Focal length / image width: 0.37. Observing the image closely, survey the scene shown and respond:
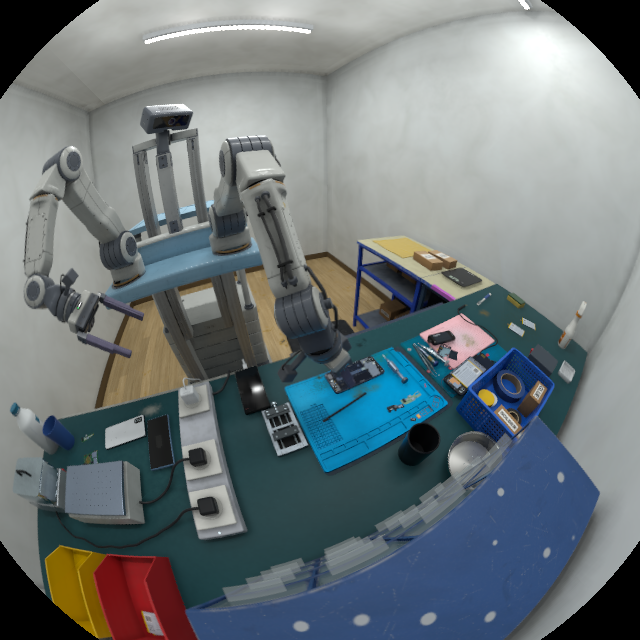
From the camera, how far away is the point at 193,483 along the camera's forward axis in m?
0.347

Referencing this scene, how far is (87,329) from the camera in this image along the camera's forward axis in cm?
29.3

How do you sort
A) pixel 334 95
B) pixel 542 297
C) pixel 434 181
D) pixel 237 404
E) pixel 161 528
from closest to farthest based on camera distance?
pixel 161 528 → pixel 237 404 → pixel 542 297 → pixel 434 181 → pixel 334 95

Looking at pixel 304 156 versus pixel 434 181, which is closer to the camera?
pixel 434 181

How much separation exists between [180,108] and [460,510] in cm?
100.7

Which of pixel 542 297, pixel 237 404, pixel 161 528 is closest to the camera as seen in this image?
pixel 161 528

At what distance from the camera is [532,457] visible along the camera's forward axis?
0.461 feet

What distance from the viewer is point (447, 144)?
1.059 meters

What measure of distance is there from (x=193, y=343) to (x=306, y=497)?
3.254 feet

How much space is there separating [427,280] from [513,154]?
91.5 cm

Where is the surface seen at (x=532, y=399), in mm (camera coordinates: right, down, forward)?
(573, 214, 421)

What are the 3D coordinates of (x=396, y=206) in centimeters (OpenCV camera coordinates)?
(64.1, -95.1, 173.5)

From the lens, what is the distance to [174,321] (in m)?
0.877

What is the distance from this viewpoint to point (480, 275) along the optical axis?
116.0 centimetres

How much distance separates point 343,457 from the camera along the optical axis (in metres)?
0.437

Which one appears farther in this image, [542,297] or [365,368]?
[542,297]

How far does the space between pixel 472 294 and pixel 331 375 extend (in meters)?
0.847

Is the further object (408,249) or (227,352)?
(408,249)

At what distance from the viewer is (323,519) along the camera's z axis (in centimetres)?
33.1

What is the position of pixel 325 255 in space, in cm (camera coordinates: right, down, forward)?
(7.8, -91.3, 323.3)

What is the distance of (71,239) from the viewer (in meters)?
1.087

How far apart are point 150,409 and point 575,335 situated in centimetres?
180.7

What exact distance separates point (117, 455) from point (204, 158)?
8.744 ft
